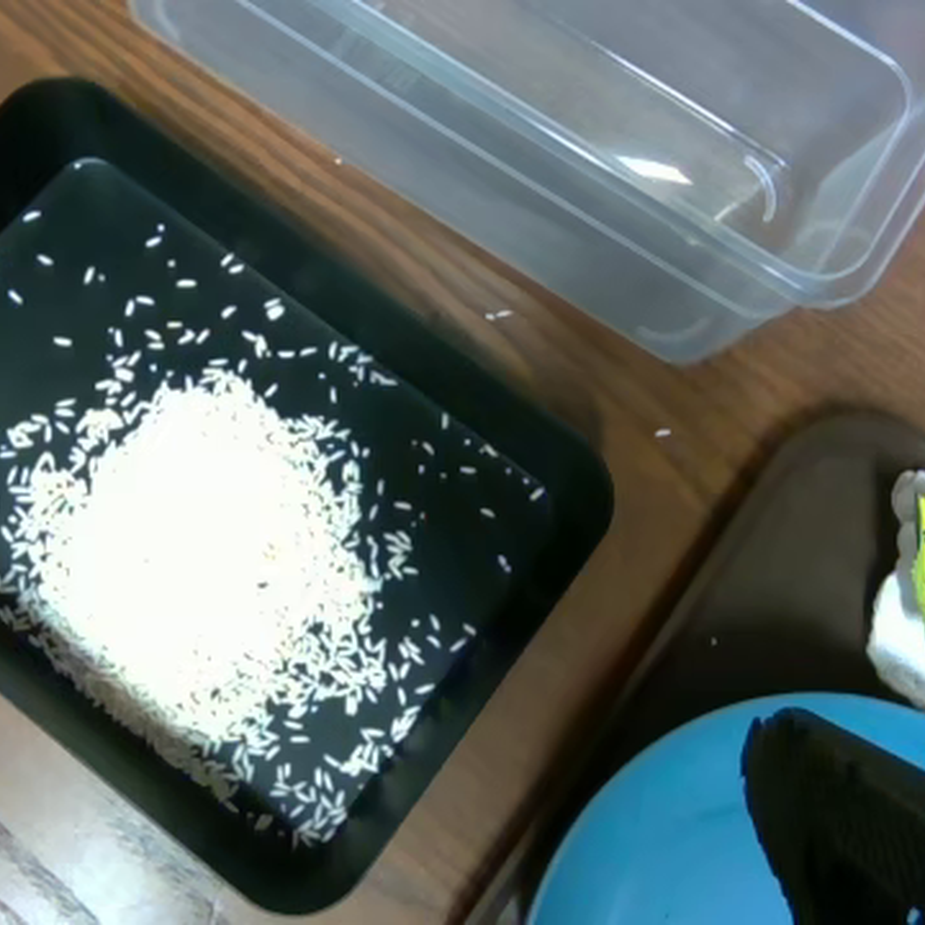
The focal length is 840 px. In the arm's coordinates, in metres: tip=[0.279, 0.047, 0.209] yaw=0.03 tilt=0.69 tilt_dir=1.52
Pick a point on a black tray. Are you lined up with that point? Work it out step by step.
Black tray: at (65, 158)
Where the gripper would land, going straight down: (304, 693)
Offset right in the image ≈ -0.104 m
Offset up in the image ≈ 0.211 m
Image right, in the arm's axes = (cos(yaw), sin(yaw)) = (cos(0.03), sin(0.03)) = (1.000, 0.030)
Image up, in the arm's axes = (-sin(yaw), cos(yaw)) = (-0.030, 1.000)
Move = offset right * image right + offset up * image up = -0.104 * (1.000, 0.030) + 0.211 * (-0.030, 1.000) = (-0.110, 0.208) m
New position = tip + move = (0.279, 0.047) + (-0.110, 0.208) = (0.169, 0.255) m
Distance to move = sqrt((-0.110)^2 + 0.208^2) = 0.235 m
Lined up (within 0.02 m)? 0.235 >= 0.02, so no
